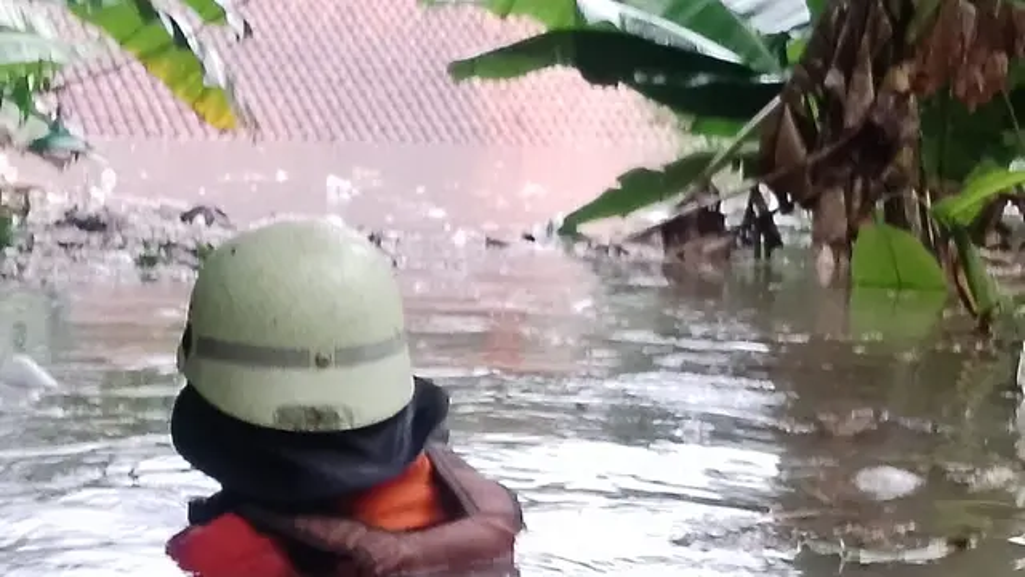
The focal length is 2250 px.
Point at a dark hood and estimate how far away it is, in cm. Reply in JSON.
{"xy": [303, 451], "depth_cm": 237.4}
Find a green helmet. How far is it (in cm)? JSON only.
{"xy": [298, 330], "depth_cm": 236.5}
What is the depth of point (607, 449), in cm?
293.9
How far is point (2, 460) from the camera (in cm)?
277.1
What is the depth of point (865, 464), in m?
2.90
